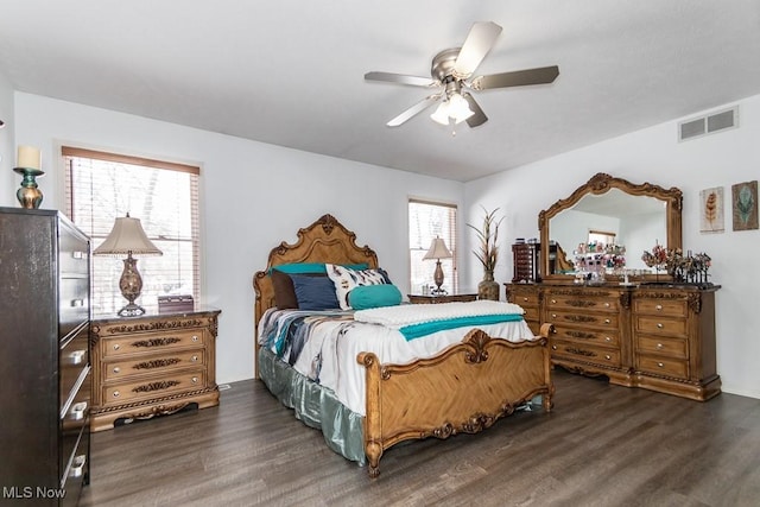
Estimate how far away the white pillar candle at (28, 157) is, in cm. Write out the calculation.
Edge pixels: (16, 157), (41, 157)
Actual size ≈ 10.2 cm
Size in pixels = 41 - 16 = 25 px
Focal length ≈ 370 px
Depth = focal length · actual size / size in pixels = 370 · 10.2 / 25 = 151.0 cm
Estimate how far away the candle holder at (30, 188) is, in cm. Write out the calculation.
Edge pixels: (28, 167), (29, 209)
Actual size ≈ 17.1 cm
Size in pixels = √((29 - 28)² + (209 - 167)²) = 42 px
Depth = focal length · actual size / size in pixels = 370 · 17.1 / 42 = 150.6 cm
